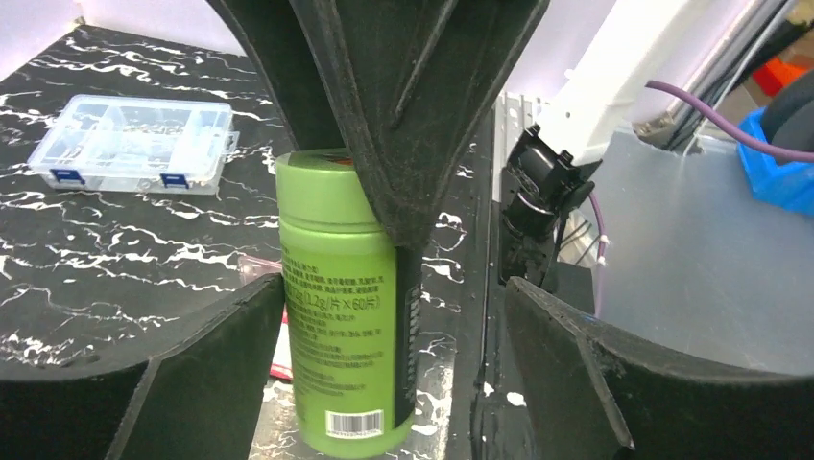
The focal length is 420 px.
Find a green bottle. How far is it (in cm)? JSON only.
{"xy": [351, 275], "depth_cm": 12.1}
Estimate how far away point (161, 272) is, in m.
0.448
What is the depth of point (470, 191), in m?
0.579
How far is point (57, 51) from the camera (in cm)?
65.7
